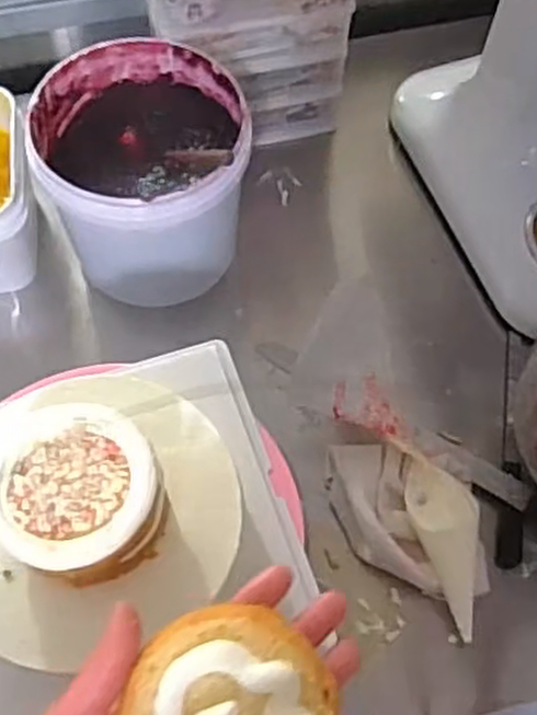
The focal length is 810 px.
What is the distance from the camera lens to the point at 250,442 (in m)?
0.63

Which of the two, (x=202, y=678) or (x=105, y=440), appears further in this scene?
(x=105, y=440)

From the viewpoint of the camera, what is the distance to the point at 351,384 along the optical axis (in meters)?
0.74

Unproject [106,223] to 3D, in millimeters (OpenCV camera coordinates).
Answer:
(-149, -124, 746)

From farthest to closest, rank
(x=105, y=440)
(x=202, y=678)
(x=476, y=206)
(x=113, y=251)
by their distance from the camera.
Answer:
(x=476, y=206), (x=113, y=251), (x=105, y=440), (x=202, y=678)

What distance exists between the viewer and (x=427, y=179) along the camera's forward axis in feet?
3.00

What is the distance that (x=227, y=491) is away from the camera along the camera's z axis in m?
0.54

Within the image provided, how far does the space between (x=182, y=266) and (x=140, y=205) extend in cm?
10.1

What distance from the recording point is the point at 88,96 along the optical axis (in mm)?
796

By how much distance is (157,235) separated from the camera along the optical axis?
750mm

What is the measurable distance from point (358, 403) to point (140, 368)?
204 mm

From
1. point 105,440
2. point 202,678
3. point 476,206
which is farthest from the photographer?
point 476,206

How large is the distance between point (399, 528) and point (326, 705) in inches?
13.89

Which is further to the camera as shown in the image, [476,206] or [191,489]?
[476,206]

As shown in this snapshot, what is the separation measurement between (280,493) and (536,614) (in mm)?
341

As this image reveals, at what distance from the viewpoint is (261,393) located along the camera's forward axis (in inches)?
34.95

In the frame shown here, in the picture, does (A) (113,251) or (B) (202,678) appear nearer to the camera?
(B) (202,678)

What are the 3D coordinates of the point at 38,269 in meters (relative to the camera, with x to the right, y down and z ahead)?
(-0.249, -0.096, 0.879)

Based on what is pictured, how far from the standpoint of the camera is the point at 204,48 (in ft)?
2.58

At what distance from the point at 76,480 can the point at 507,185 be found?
572 millimetres

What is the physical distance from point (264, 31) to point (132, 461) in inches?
19.95

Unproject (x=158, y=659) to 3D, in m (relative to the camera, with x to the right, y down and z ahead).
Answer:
(-0.049, 0.134, 0.359)

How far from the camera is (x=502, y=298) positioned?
0.82 meters
